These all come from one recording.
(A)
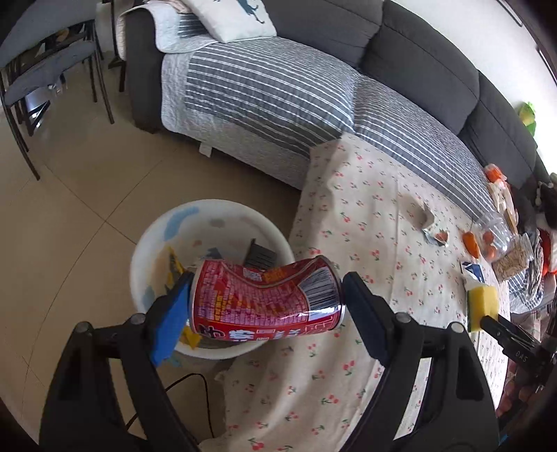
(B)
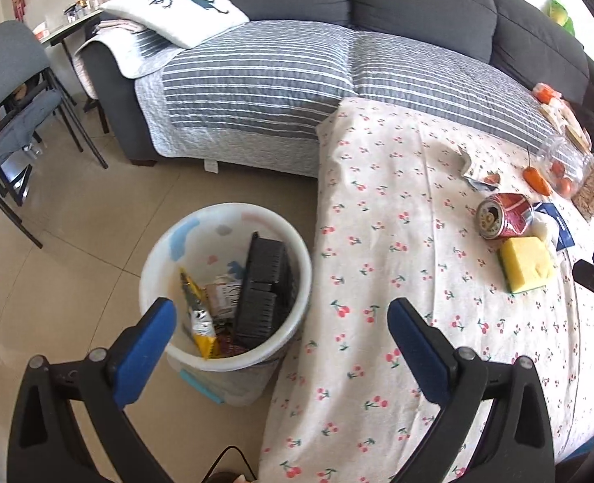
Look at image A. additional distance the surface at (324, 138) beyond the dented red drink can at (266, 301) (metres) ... 0.351
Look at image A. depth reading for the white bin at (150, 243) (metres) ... 0.223
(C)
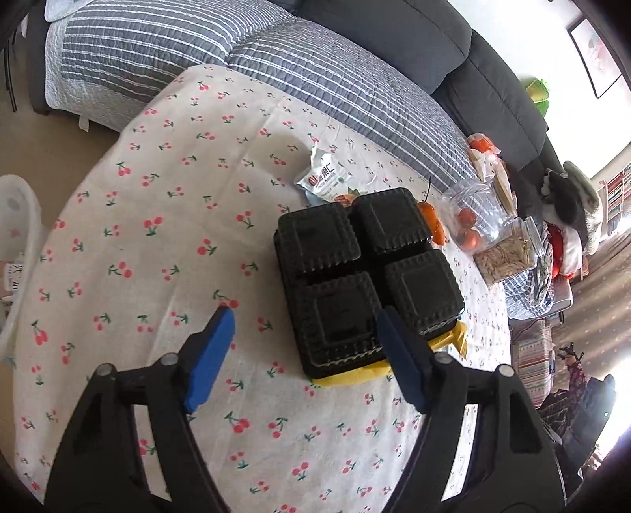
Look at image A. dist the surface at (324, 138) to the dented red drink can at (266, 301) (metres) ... 0.434
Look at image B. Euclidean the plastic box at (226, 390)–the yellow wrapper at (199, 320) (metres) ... 0.179
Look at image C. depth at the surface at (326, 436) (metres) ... 0.145
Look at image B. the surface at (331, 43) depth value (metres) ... 0.487
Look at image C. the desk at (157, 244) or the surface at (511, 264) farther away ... surface at (511, 264)
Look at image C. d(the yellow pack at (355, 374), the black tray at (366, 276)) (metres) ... 0.074
